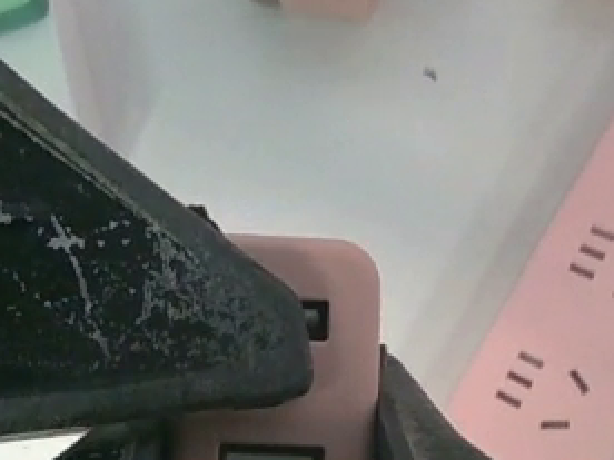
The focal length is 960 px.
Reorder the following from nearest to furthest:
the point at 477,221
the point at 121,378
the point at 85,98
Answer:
the point at 121,378, the point at 477,221, the point at 85,98

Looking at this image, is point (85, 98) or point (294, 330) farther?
point (85, 98)

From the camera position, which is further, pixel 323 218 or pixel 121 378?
pixel 323 218

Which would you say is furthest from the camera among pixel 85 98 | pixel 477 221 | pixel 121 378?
pixel 85 98

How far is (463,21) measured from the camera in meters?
0.335

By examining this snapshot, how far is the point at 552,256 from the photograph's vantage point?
0.277 meters

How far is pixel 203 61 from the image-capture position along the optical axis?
346mm

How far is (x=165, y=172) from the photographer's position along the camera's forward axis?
1.100ft

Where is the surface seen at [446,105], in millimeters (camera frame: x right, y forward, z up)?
(47, 327, 42)

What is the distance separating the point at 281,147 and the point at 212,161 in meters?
0.024

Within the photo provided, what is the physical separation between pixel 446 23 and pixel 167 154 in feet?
0.350

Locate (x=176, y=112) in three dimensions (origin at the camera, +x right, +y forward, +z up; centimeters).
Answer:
(-4.7, 34.2, 4.2)

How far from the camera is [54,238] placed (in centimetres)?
10.4

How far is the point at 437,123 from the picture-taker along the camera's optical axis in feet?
1.067

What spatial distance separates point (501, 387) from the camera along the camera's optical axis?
0.877 feet

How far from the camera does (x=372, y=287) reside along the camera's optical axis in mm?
118

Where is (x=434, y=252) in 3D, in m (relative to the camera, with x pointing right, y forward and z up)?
(0.041, 0.312, -0.007)

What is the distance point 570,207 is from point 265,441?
191 mm

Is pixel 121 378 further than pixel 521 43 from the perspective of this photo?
No

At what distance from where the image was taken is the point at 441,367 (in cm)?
30.0

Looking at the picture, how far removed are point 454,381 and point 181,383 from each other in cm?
20.3
